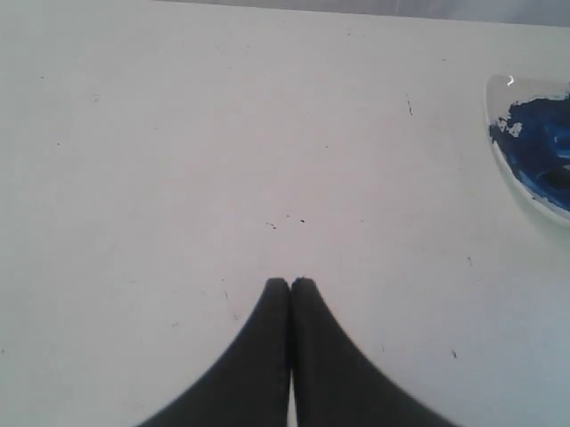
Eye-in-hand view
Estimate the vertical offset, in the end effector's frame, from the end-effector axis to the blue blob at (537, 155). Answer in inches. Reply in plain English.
The TCP, moving up or down in the gripper frame to center on the blue blob at (537, 155), needs to go 1.2 inches down.
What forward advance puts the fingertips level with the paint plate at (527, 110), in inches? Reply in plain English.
The remaining forward travel before the fingers are even with the paint plate at (527, 110) is 13.1 inches.
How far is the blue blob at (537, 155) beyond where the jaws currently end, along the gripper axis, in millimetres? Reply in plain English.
Projected onto the approach axis, the distance from the fingertips to the blue blob at (537, 155) comes to 267 millimetres.
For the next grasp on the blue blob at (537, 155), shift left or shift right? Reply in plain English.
The lateral correction needed for the blue blob at (537, 155) is to the right.
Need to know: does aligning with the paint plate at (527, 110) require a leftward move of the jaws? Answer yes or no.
no
